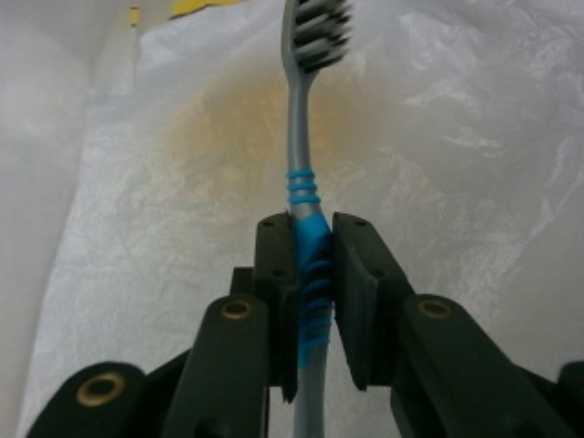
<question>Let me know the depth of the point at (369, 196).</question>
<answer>Close to 18.2 centimeters.</answer>
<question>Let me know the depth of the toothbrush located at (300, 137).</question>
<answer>Close to 10.2 centimeters.</answer>
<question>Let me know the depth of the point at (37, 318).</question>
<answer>Close to 17.6 centimeters.</answer>
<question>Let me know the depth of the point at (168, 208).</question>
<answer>Close to 19.3 centimeters.</answer>
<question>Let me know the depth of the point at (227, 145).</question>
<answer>Close to 20.6 centimeters.</answer>
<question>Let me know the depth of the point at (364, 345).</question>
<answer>Close to 7.3 centimeters.</answer>
